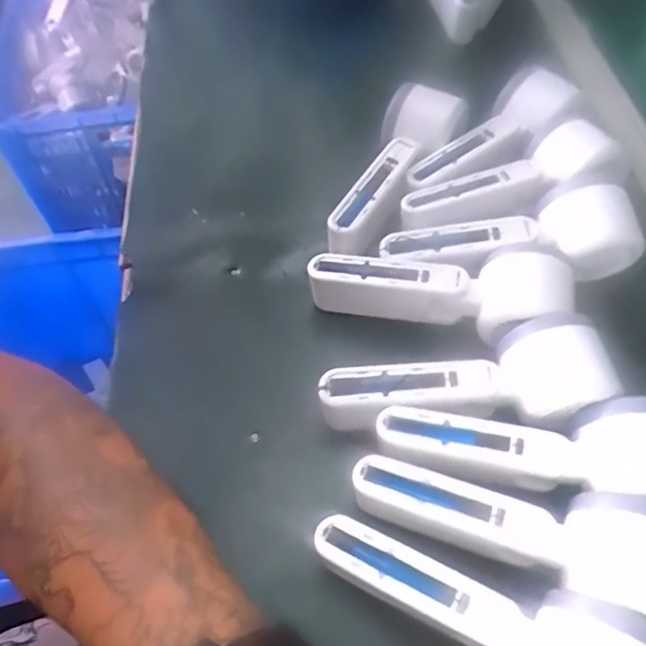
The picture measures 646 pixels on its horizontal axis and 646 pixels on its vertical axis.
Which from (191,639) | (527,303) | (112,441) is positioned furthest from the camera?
(527,303)

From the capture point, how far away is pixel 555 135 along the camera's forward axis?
40.4cm

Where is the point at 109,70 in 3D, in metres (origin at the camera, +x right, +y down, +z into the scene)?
(-0.292, -0.346, 0.784)

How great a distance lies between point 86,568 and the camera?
0.826ft

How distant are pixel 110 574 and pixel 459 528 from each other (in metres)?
0.165

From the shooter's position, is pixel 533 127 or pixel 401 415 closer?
pixel 401 415

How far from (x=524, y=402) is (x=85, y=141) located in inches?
30.53

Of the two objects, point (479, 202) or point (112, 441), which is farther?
point (479, 202)

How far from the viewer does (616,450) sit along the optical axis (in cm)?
29.7

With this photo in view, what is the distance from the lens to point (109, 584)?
0.246 m

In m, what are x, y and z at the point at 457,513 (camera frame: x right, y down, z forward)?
(0.067, 0.095, 0.286)

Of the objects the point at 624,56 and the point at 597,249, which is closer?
the point at 597,249

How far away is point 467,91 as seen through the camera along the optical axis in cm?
58.0

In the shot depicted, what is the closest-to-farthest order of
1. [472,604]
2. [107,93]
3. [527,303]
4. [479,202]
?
[472,604] → [527,303] → [479,202] → [107,93]

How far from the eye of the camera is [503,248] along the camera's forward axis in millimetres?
364

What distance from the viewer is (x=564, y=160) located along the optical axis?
0.394 meters

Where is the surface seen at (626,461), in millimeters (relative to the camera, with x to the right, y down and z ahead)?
(156, 72, 294)

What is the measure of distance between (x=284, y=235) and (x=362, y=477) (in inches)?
7.65

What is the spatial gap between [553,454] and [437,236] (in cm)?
15.4

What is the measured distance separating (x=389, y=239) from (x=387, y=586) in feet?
0.690

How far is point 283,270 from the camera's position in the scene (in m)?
0.414

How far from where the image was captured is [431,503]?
0.950ft

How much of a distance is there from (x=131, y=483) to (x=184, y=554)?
0.046 m
